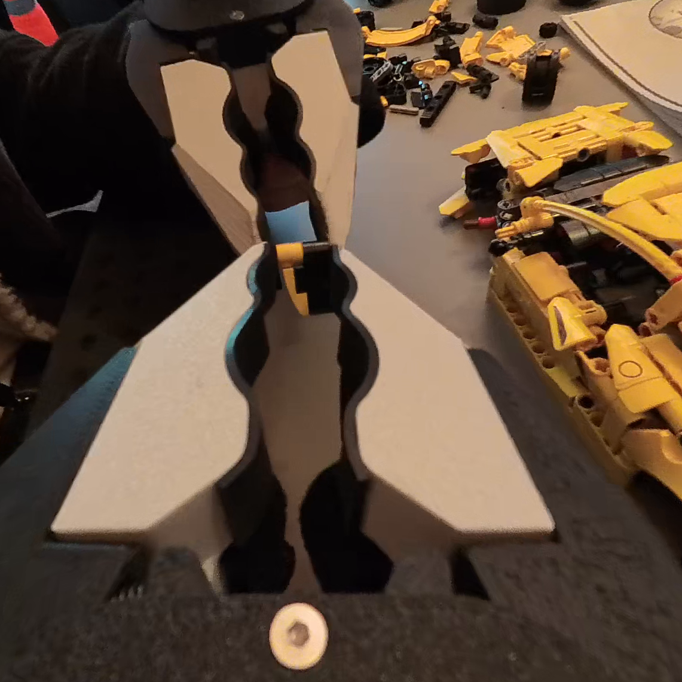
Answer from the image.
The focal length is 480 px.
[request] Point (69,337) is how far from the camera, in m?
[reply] approx. 0.246 m
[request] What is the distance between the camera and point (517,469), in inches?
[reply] approx. 3.0 in
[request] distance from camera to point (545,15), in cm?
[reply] approx. 41.6 cm
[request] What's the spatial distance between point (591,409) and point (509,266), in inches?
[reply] approx. 2.6 in
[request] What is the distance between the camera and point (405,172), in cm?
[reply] approx. 31.7 cm
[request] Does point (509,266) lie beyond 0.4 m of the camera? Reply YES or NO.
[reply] NO
